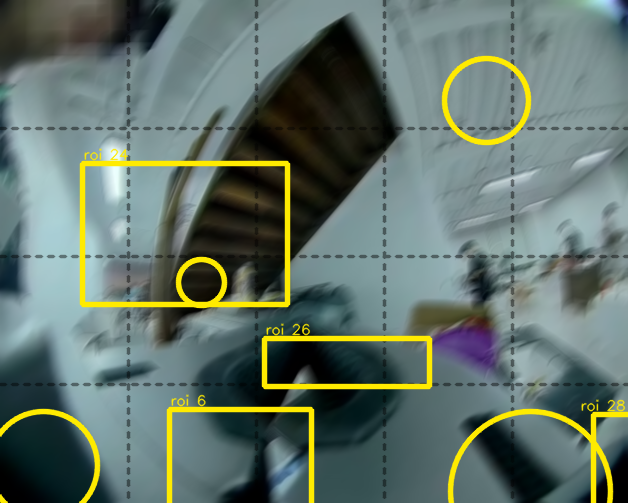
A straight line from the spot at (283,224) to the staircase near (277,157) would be 76 cm long.
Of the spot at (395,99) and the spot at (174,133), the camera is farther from the spot at (174,133).
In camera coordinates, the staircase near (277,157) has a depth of 113 cm.
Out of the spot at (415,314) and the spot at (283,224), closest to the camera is the spot at (415,314).
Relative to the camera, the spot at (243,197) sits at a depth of 115 cm.
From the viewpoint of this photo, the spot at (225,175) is 102 cm away.
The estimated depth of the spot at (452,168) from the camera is 227 cm.
